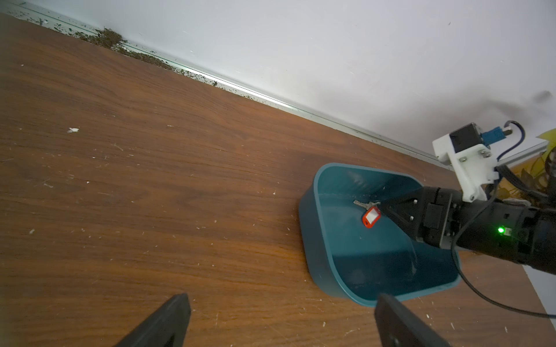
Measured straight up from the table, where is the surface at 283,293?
approx. 0.0 centimeters
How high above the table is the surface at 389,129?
approx. 2.6 centimeters
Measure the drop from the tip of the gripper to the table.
approx. 14.1 centimeters
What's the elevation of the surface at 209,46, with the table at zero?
approx. 3.4 centimeters
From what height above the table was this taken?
approx. 24.0 centimeters
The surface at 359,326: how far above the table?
approx. 0.0 centimeters
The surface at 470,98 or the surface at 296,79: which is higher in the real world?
the surface at 470,98
